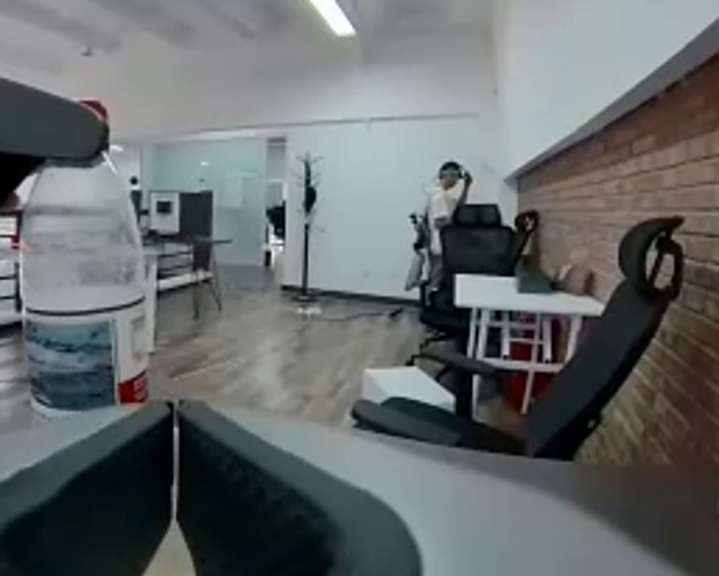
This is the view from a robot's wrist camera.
**Question:** closer one? the held bottle located at (85, 278) / the spot at pixel (353, 199)
**Answer:** the held bottle located at (85, 278)

**Question:** The spot at pixel (124, 216) or the spot at pixel (9, 342), farther from camera?
**Answer:** the spot at pixel (9, 342)

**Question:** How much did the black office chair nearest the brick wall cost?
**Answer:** Can't tell from the photo.

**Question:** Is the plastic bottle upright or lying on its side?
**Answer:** Upright.

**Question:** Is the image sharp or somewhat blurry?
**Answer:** Somewhat blurry.

